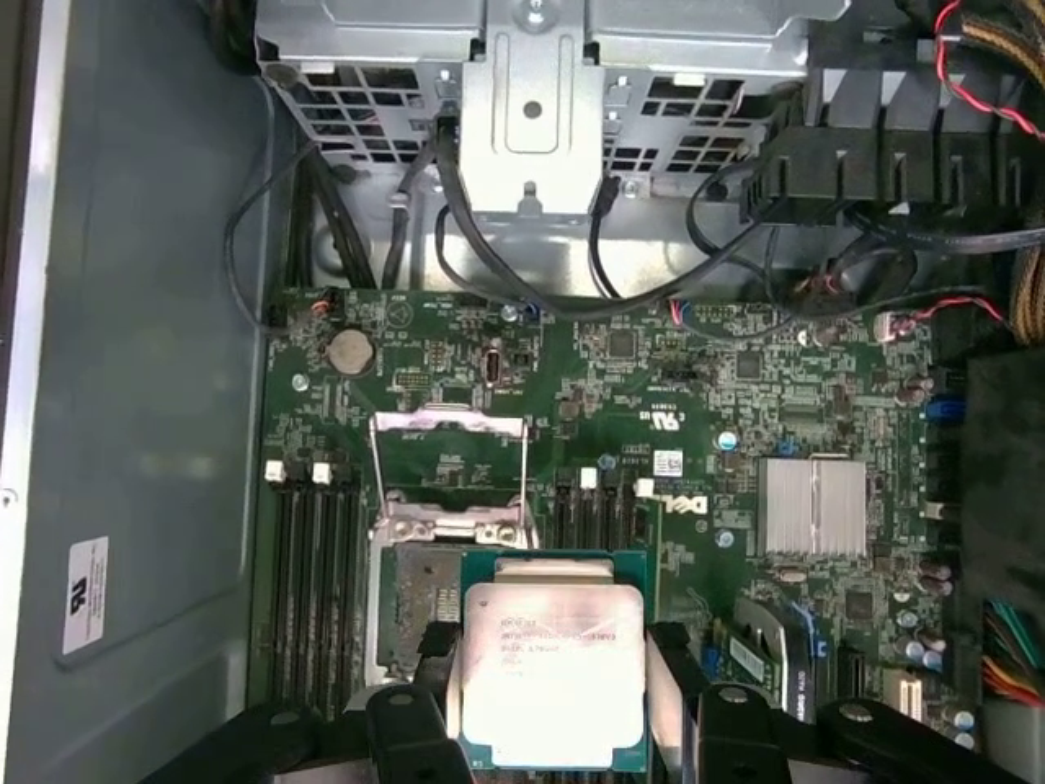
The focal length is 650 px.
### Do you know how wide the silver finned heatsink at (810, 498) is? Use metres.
It's about 0.047 metres across.

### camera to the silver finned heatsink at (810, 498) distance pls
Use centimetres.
The camera is 28.1 centimetres from the silver finned heatsink at (810, 498).

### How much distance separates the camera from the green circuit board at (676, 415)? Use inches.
It's roughly 11.6 inches from the lens.

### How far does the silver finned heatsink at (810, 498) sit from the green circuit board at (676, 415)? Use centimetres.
Looks like 6.7 centimetres.

